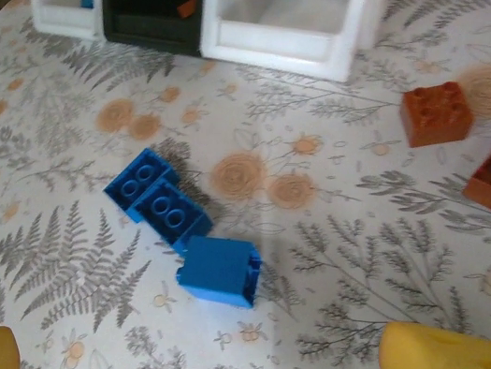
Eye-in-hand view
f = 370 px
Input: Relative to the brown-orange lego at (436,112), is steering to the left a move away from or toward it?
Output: away from
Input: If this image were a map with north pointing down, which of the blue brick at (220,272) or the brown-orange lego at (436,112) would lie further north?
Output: the blue brick
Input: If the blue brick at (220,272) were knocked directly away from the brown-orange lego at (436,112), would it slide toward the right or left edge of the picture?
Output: left
